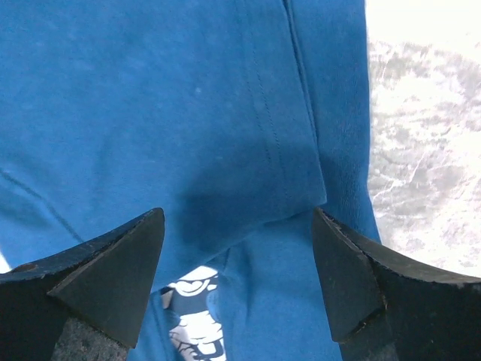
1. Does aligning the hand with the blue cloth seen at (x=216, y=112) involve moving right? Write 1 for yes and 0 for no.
0
